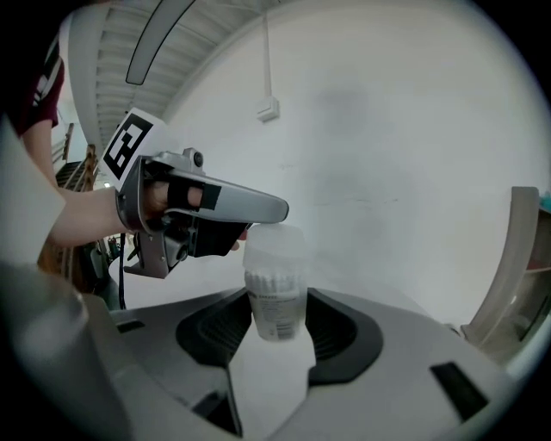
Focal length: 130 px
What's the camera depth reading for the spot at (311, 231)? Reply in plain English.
Its depth is about 0.465m.
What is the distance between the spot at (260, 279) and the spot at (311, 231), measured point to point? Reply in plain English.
About 0.414m.
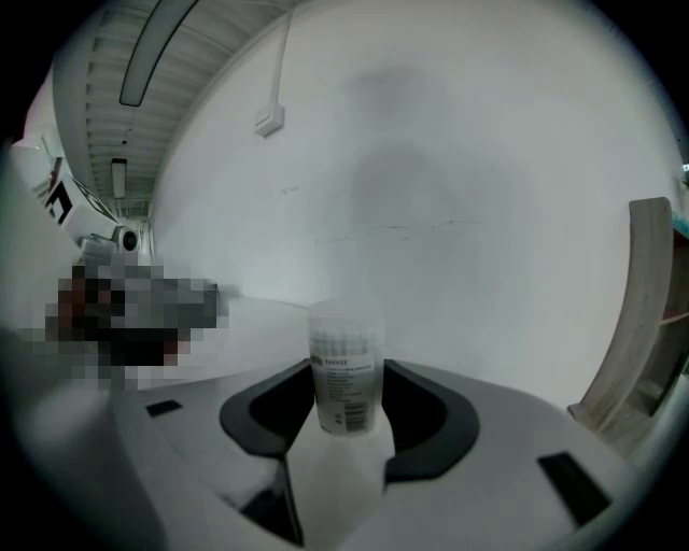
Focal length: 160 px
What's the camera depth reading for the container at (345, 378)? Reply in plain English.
Its depth is about 0.078m.
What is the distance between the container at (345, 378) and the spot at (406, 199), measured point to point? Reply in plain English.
About 0.313m.
